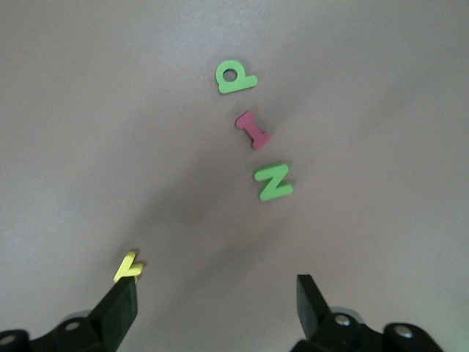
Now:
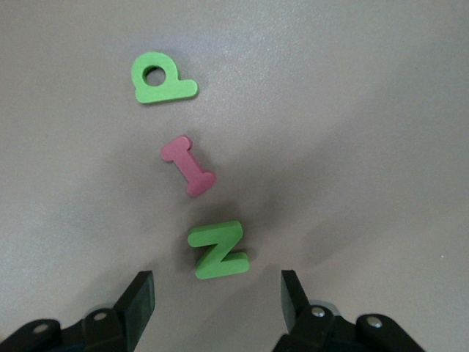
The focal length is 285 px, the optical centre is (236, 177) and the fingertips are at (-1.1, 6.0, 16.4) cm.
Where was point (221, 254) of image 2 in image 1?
[275, 184]
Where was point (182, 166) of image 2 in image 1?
[249, 130]
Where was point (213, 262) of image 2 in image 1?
[270, 189]
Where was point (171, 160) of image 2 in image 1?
[242, 127]
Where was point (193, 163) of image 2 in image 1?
[255, 128]
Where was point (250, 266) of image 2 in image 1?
[294, 190]
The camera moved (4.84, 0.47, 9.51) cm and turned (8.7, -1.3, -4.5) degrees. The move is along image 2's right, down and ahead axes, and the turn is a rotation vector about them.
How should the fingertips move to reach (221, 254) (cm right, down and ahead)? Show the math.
In image 1: (275, 184)
Lens distortion: small
Corrected for the turn = (275, 184) rotated by (-8.7, 1.3, 4.5) degrees = (280, 231)
Parallax in x = 280 - 221 = 59 px
Pixels from centre = 280 - 236 = 44 px
Depth = (focal length * move right - pixels from centre * move ahead) / parallax = (285 * 4.84 - 44 * 9.51) / 59 = (1379.4 - 418.44) / 59 = 960.96 / 59 = 16.3 cm
Right of the camera = (x - centre x) * depth / focal length = (221 - 236) * 16.3 / 285 = -0.9 cm
Down from the camera = (y - centre y) * depth / focal length = (254 - 177) * 16.3 / 285 = 4.4 cm
From the fingertips = (right, down, depth) - fingertips = (-0.9, 4.4, 16.3) - (-1.1, 6.0, 16.4) = (0.2, -1.6, -0.1) cm
Between the fingers? maybe
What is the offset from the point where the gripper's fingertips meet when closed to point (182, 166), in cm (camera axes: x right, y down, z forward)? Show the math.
In image 1: (249, 130)
Lens distortion: small
Corrected for the turn = (249, 130) rotated by (-8.7, 1.3, 4.5) degrees = (257, 175)
Parallax in x = 257 - 182 = 75 px
Pixels from centre = 257 - 236 = 21 px
Depth = (focal length * move right - pixels from centre * move ahead) / parallax = (285 * 4.84 - 21 * 9.51) / 75 = (1379.4 - 199.71) / 75 = 1179.69 / 75 = 15.7 cm
Right of the camera = (x - centre x) * depth / focal length = (182 - 236) * 15.7 / 285 = -3.0 cm
Down from the camera = (y - centre y) * depth / focal length = (166 - 177) * 15.7 / 285 = -0.6 cm
From the fingertips = (right, down, depth) - fingertips = (-3.0, -0.6, 15.7) - (-1.1, 6.0, 16.4) = (-1.9, -6.6, -0.7) cm
Between the fingers? no
